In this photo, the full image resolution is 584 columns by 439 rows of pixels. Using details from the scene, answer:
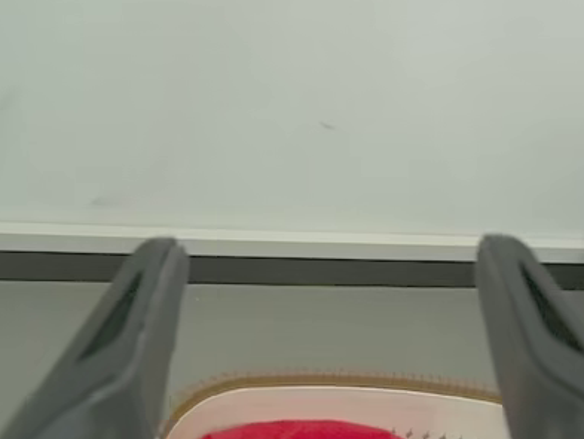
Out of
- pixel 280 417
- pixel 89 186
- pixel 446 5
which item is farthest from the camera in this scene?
pixel 89 186

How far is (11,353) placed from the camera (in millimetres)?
669

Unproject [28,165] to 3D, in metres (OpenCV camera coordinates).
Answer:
(-0.237, -0.049, 0.660)

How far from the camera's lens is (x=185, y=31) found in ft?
1.952

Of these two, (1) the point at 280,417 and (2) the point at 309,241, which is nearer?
(1) the point at 280,417

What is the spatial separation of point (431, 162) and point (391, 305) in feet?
0.552

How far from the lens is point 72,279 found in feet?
2.437

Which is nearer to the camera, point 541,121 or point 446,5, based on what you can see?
point 446,5

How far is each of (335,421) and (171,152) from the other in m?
0.290

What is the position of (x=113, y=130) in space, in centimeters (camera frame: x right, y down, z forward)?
(-15.8, -8.0, 64.7)

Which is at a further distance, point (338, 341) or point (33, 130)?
point (338, 341)

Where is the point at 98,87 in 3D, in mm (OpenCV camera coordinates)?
(-164, -113, 619)

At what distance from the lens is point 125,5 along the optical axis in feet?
1.886

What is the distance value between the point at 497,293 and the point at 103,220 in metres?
0.647

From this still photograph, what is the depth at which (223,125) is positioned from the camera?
0.655 meters

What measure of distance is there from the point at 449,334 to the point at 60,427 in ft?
2.350

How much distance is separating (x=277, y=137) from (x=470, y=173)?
202 millimetres

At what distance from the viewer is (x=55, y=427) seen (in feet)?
0.250

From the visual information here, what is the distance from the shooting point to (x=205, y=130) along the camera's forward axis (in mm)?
657

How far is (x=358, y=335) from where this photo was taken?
743 millimetres

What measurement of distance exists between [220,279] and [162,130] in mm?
187

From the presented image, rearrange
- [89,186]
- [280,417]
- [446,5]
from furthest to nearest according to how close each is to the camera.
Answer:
[89,186] → [446,5] → [280,417]

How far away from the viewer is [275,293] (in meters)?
0.771
